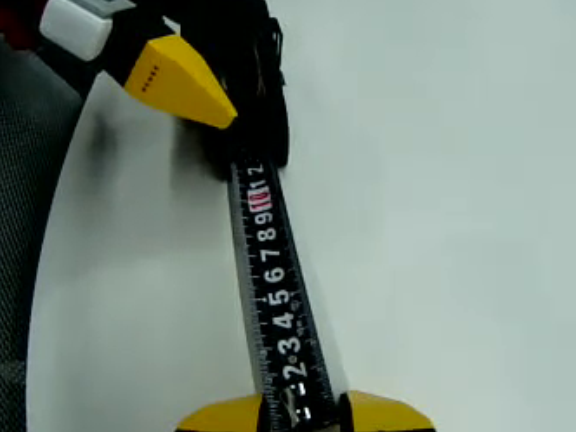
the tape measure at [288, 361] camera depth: 12.4 centimeters
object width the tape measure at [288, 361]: 2.5 centimeters
